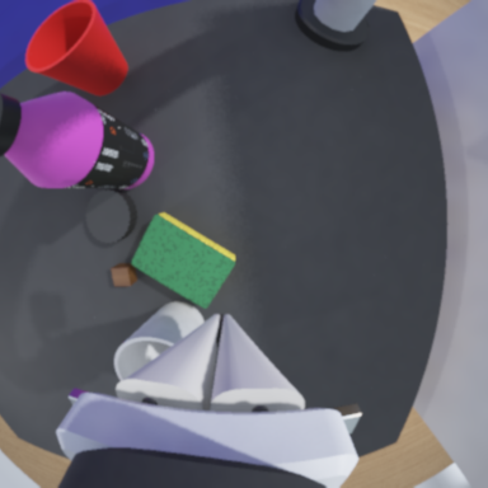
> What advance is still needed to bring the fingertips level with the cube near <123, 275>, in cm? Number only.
8.3
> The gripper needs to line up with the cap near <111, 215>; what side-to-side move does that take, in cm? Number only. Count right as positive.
-11.6
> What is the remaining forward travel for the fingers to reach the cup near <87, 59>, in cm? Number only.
3.0
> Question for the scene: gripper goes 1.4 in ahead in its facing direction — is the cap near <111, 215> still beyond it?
yes
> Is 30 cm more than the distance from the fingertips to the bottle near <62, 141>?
yes
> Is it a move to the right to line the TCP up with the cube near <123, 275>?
no
